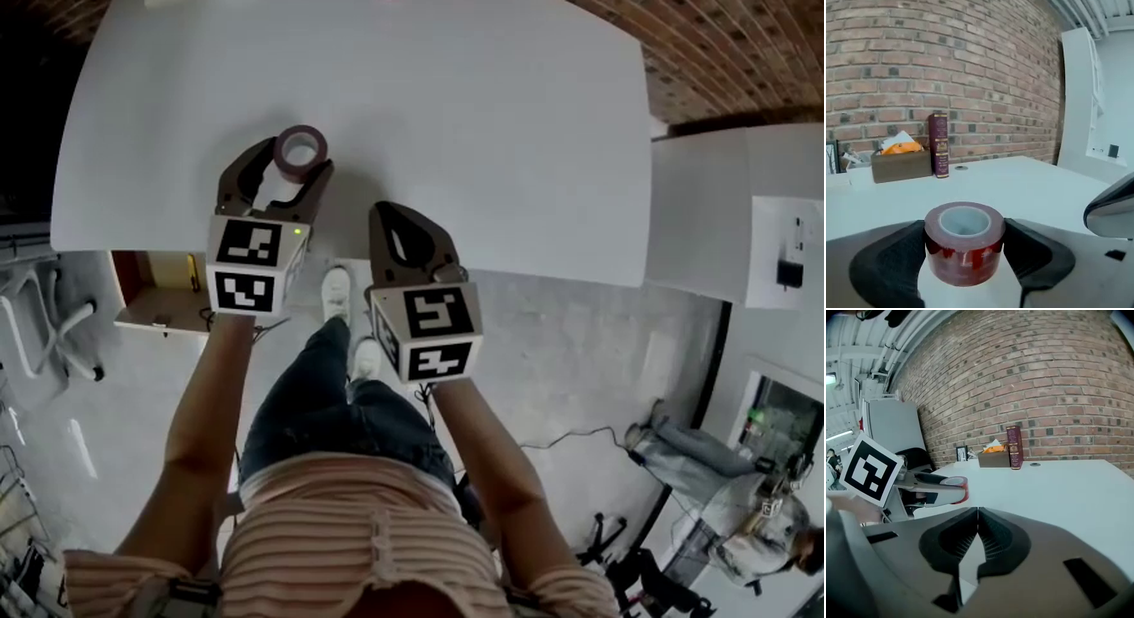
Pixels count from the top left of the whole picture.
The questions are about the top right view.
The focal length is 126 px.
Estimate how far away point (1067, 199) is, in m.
0.296
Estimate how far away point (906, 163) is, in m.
0.365
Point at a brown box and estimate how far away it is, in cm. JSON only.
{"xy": [901, 164], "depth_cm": 35.9}
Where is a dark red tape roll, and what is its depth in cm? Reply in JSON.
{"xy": [965, 243], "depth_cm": 7.0}
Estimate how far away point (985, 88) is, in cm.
56.7
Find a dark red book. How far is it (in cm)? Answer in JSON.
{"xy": [938, 144], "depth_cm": 37.5}
